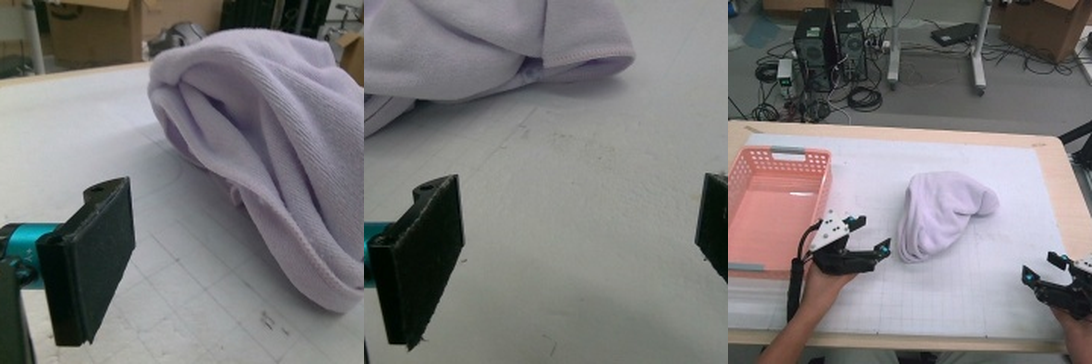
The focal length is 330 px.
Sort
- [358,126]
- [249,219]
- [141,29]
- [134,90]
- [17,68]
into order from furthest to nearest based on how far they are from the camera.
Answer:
[141,29] → [17,68] → [134,90] → [249,219] → [358,126]

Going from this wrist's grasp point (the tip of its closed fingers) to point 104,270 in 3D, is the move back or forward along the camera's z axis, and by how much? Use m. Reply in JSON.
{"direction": "back", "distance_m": 0.031}

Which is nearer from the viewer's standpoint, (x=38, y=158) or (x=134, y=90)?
(x=38, y=158)

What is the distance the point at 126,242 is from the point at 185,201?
129mm

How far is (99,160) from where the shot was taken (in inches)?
10.13

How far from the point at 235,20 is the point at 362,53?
1.155 m

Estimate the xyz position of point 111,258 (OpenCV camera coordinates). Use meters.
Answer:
(-0.017, 0.019, 0.085)

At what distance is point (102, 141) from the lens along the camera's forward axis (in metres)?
0.278

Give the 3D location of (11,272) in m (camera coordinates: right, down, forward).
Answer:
(-0.032, 0.017, 0.067)

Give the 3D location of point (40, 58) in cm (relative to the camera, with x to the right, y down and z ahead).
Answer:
(-73.5, -64.8, 181.5)

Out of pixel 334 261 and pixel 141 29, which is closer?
pixel 334 261

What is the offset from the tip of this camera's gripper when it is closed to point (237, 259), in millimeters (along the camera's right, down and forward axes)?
(9, 36, 71)

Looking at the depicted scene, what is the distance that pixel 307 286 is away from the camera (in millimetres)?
150

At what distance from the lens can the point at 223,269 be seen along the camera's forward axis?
0.581 feet

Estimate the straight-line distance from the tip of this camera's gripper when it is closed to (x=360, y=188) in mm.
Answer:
63

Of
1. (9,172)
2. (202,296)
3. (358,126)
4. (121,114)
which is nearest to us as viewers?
(358,126)

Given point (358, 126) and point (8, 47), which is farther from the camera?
point (8, 47)

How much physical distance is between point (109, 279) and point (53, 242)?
0.020 meters

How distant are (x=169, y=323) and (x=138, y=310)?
0.052ft

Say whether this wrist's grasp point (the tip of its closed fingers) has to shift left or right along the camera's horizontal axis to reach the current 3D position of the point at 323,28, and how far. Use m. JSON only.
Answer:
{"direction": "right", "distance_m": 1.683}

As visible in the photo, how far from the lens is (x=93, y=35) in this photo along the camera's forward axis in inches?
85.22

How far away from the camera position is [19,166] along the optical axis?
0.244m

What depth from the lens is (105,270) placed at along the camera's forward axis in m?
0.082

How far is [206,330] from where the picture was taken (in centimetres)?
14.9

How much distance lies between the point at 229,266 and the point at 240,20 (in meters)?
3.150

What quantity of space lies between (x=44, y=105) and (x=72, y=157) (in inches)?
3.90

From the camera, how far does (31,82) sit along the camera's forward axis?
1.218 feet
